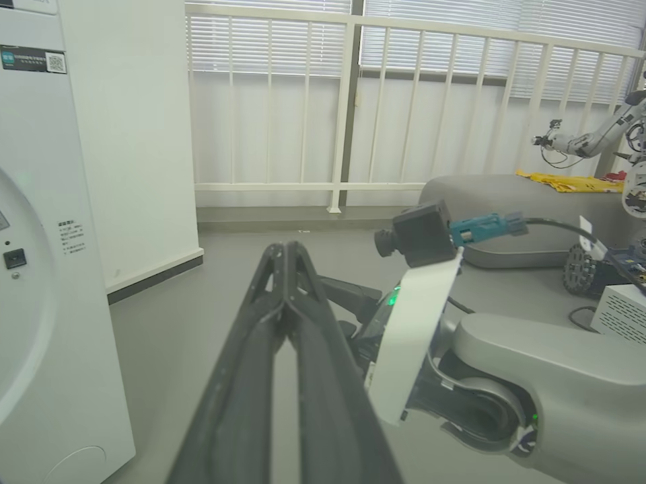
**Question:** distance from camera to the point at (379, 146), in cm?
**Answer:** 173.6 centimeters

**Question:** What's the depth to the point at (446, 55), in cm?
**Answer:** 157.8 centimeters

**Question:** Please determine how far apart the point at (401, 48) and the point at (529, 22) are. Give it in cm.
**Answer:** 64.7 centimeters

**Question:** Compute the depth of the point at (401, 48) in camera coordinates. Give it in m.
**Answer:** 1.542 meters

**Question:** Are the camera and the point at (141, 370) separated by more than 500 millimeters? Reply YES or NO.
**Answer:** YES

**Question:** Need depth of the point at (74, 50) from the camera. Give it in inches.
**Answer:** 31.5 inches

